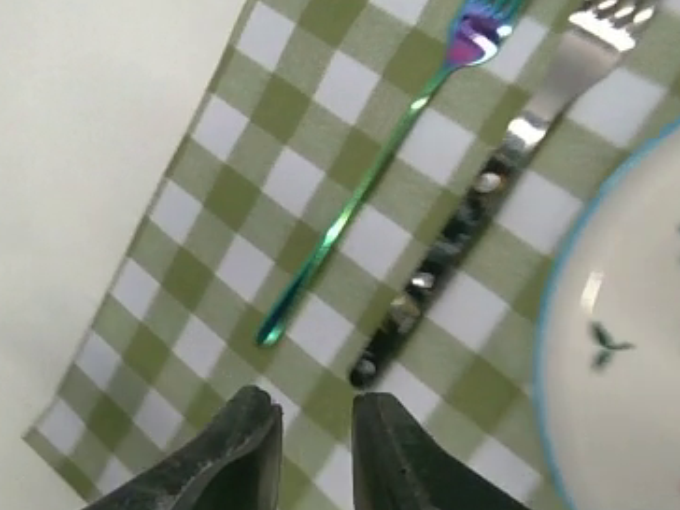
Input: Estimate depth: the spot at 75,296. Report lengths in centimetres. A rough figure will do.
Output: 40 cm
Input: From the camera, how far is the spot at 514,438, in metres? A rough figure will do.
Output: 0.29 m
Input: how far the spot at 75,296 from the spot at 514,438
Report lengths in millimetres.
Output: 249 mm
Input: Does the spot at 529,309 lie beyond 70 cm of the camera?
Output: no
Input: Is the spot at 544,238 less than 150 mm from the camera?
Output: no
